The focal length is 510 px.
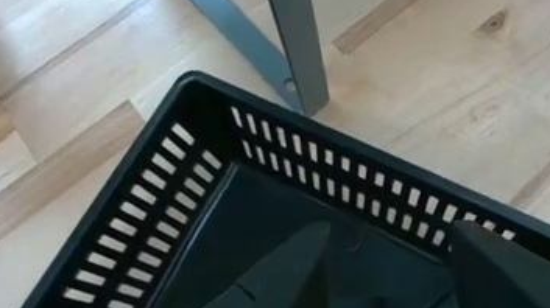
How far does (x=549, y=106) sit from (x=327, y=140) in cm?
11.6

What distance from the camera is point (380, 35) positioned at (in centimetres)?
24.7

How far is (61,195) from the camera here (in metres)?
0.25

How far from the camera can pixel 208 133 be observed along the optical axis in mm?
212

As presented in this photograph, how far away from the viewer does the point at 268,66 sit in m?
0.25

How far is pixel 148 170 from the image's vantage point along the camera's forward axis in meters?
0.20

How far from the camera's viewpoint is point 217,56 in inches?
10.32

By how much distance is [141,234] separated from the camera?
0.20 metres

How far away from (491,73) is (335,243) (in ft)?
0.36

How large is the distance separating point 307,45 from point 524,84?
4.32 inches

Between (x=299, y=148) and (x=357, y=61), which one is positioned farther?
(x=357, y=61)

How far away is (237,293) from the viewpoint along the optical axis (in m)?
0.07

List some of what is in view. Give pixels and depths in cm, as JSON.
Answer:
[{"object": "black slotted basket", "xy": [312, 201], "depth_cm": 22.1}]

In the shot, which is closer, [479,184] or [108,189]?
[108,189]

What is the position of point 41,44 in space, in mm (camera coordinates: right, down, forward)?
(-123, -59, 288)

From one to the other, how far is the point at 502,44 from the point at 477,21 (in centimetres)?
1.8

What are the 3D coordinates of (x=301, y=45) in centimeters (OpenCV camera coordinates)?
(1.0, -4.0, 18.6)
